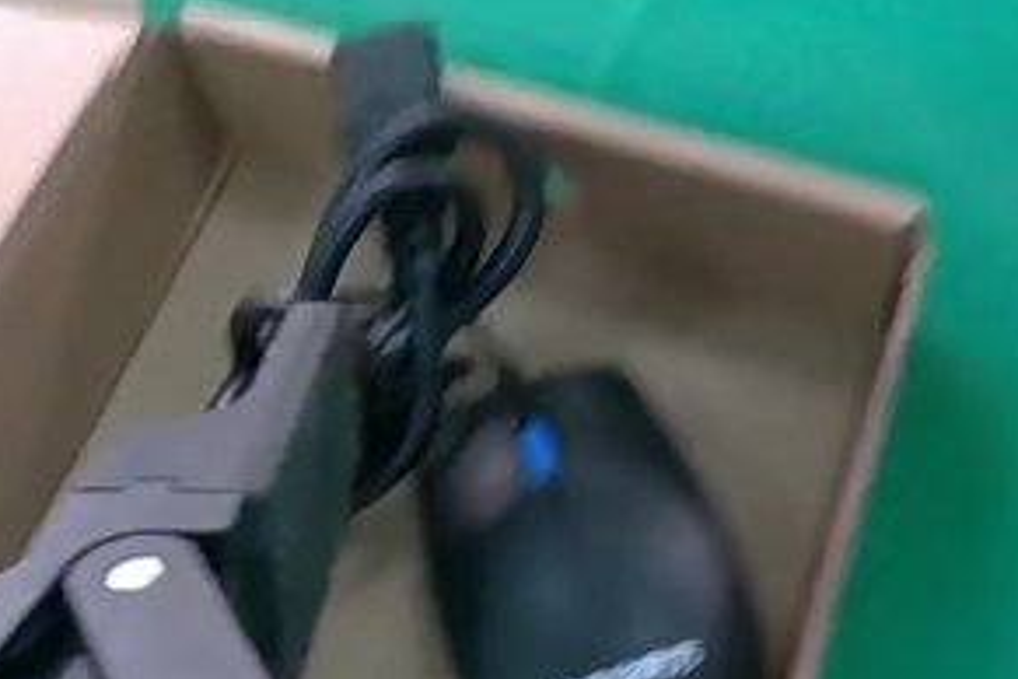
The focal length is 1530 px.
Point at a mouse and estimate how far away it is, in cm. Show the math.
Pixel: (592, 596)
Endpoints: (453, 666), (745, 569)
Span in pixels = √((745 - 453)² + (666 - 569)²) = 308 px
True span ≈ 6.2 cm
Depth = focal length · true span / span in pixels = 1530 · 6.2 / 308 = 30.8 cm
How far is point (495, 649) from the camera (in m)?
0.299
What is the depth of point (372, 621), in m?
0.327
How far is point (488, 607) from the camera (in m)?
0.304
